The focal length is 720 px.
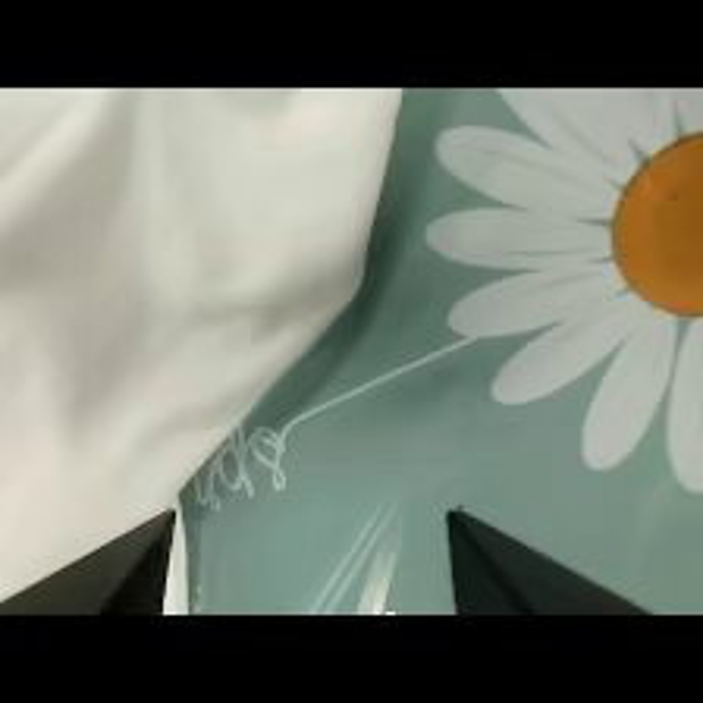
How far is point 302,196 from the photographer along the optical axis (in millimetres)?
195

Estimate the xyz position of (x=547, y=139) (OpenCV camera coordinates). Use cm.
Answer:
(5.6, -5.8, 16.5)

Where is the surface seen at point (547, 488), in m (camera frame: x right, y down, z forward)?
(0.068, 0.027, 0.202)

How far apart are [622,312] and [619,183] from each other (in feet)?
0.100

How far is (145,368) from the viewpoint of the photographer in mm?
225

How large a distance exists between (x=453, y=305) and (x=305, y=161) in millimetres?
55

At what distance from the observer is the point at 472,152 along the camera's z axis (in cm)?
17.3

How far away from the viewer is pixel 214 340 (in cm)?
21.9

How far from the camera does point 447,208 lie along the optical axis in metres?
0.181

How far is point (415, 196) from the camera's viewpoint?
0.183m

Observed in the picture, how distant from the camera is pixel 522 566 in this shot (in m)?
0.156

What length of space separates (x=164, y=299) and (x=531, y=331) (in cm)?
10.7

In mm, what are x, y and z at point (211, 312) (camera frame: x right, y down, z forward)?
(-28, -24, 216)

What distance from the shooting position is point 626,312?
0.570 feet

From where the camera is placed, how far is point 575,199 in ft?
0.551

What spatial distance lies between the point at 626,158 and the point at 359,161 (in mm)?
63

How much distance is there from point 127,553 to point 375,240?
0.102m

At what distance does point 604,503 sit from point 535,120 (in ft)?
0.335
